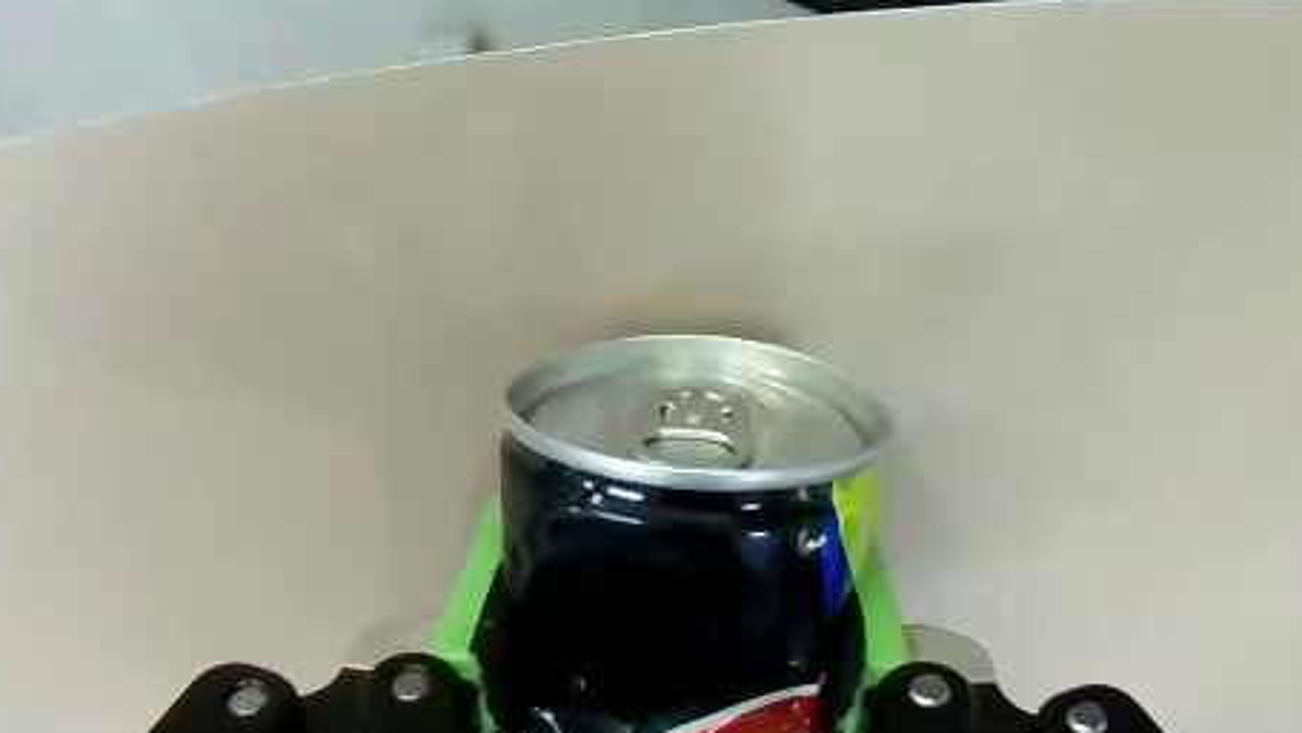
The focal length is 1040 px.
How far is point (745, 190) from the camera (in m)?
0.15
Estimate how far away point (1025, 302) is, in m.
0.16
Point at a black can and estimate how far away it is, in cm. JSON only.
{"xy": [691, 482], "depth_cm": 12.1}
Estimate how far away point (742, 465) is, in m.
0.13
